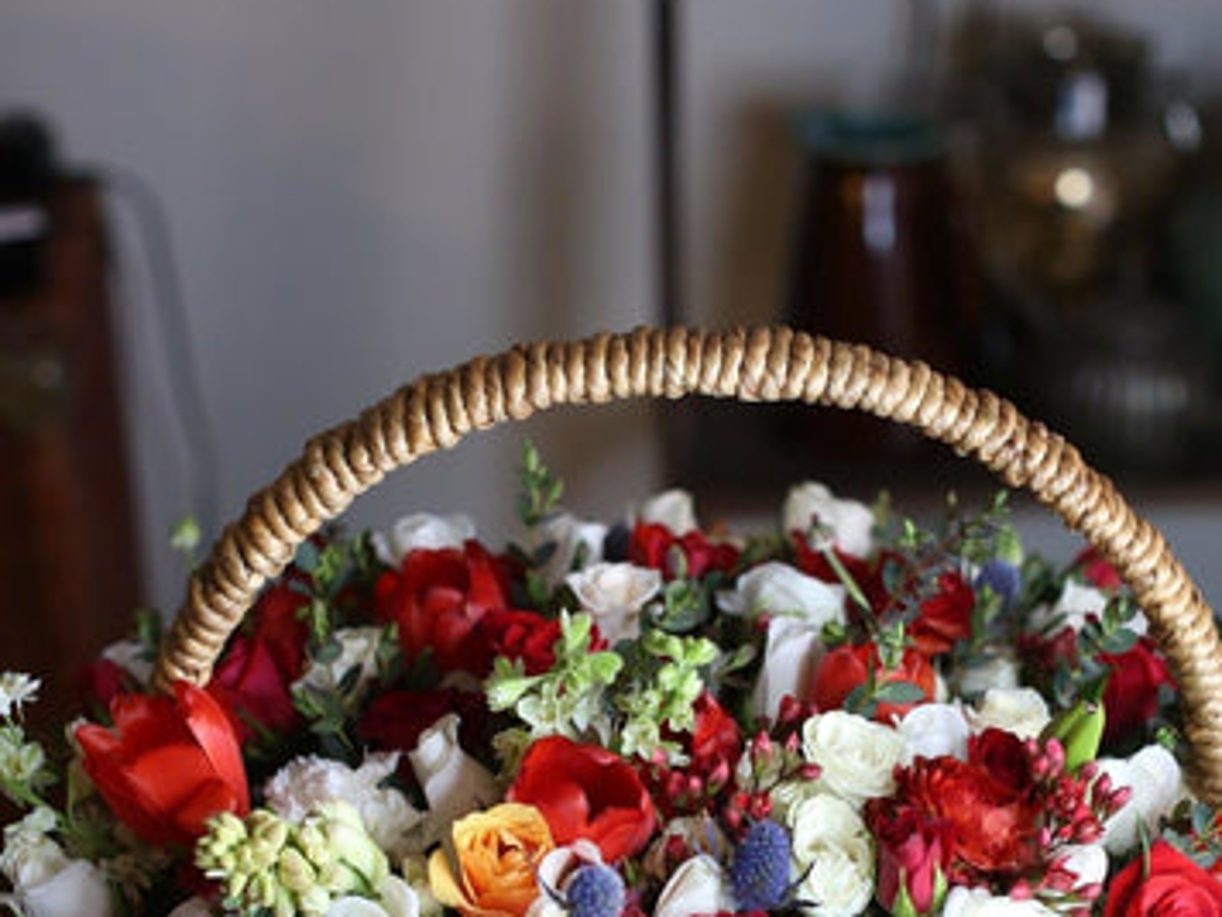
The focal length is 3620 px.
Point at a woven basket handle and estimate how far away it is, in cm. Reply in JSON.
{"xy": [722, 379], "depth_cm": 117.8}
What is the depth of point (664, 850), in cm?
121.3
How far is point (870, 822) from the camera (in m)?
1.209
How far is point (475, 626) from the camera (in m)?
1.314
